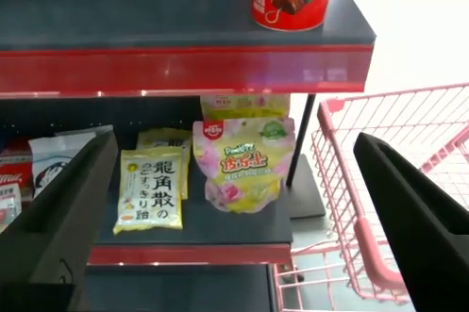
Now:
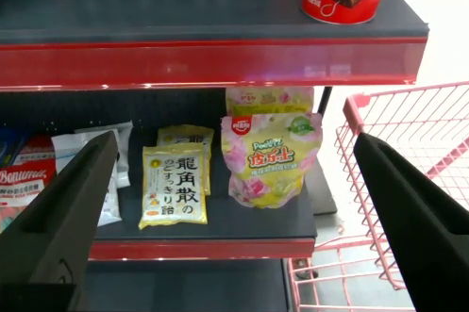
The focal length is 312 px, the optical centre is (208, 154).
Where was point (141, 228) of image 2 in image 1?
[115, 233]
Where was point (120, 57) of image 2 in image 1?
[61, 65]
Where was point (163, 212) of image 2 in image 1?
[138, 217]
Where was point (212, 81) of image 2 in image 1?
[156, 89]
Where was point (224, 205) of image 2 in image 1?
[200, 210]
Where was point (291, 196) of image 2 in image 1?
[268, 201]
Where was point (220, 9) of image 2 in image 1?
[165, 16]
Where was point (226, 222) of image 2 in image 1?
[202, 227]
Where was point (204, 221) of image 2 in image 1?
[179, 225]
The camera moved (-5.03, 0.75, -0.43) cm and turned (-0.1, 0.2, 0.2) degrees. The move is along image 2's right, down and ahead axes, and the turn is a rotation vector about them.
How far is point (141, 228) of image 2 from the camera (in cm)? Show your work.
Same point in image 1: (115, 233)
Lens distortion: small
Corrected for the turn = (115, 233) rotated by (0.1, -0.2, -0.2) degrees = (114, 233)
Disparity in x = 114 − 141 = -27 px
Pixels from centre = 114 − 208 = -94 px
Depth = (focal length × move right − pixels from centre × move ahead) / disparity = (312 × (-5.03) − (-94) × (-0.43)) / (-27) = (-1569.36 − 40.42) / (-27) = -1609.78 / (-27) = 59.6 cm
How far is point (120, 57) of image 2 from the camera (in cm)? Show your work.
Same point in image 1: (61, 65)
Lens distortion: small
Corrected for the turn = (61, 65) rotated by (0.1, -0.2, -0.2) degrees = (59, 65)
Disparity in x = 59 − 120 = -61 px
Pixels from centre = 59 − 208 = -149 px
Depth = (focal length × move right − pixels from centre × move ahead) / disparity = (312 × (-5.03) − (-149) × (-0.43)) / (-61) = (-1569.36 − 64.07) / (-61) = -1633.43 / (-61) = 26.8 cm
